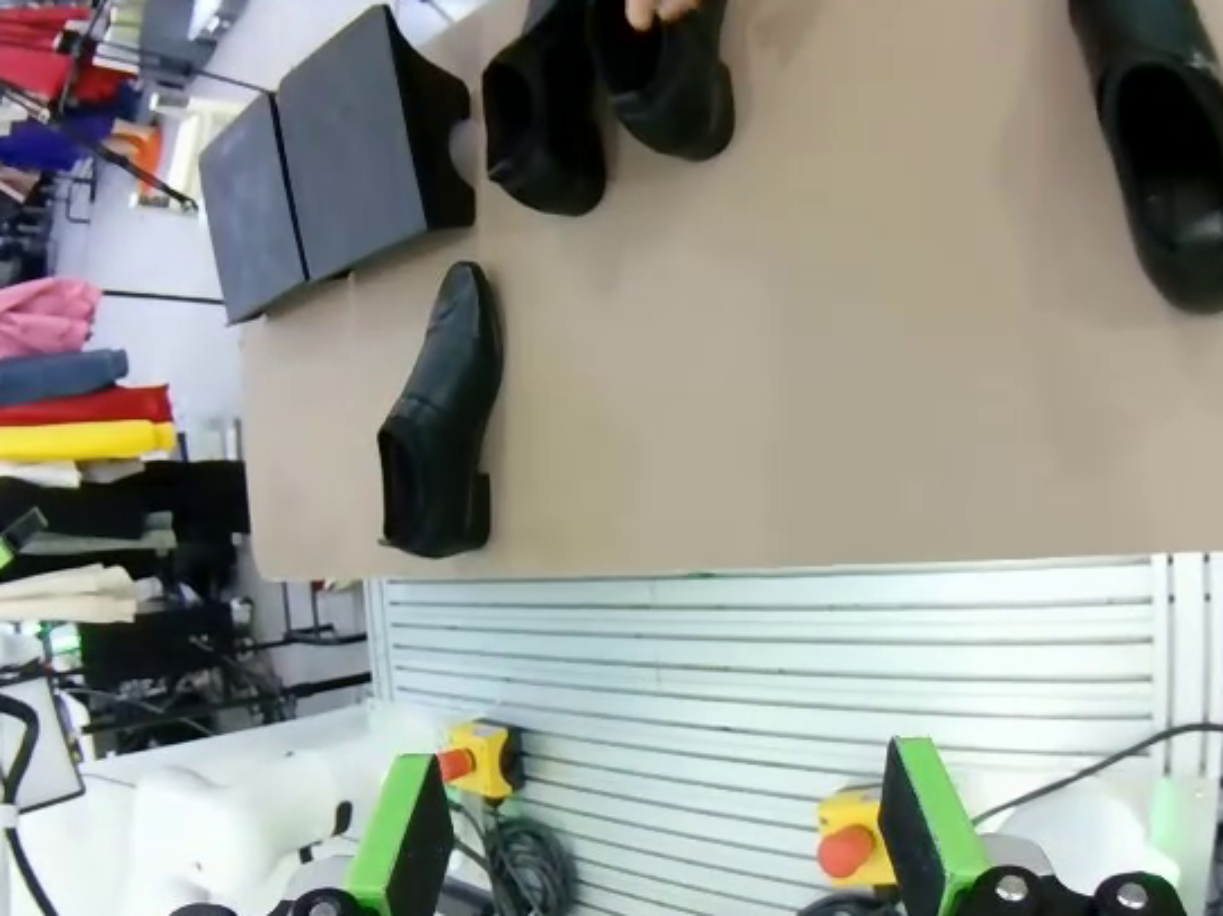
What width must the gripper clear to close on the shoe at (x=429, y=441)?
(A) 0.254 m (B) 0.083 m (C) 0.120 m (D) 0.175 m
B
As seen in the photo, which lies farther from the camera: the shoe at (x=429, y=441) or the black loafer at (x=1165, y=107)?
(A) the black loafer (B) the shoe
B
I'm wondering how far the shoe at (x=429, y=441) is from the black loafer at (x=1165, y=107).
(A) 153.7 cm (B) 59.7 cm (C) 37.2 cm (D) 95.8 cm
B
